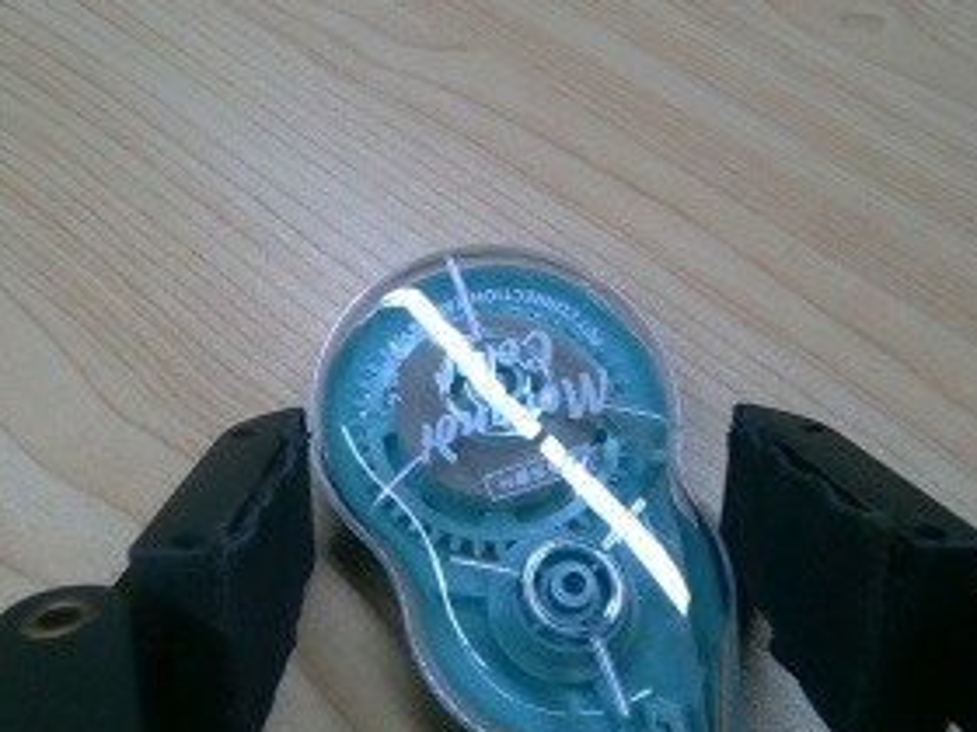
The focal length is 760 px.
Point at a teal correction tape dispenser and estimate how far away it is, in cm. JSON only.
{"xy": [497, 399], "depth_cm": 10.0}
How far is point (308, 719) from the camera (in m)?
0.096
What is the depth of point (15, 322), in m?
0.124
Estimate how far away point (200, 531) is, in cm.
6.8
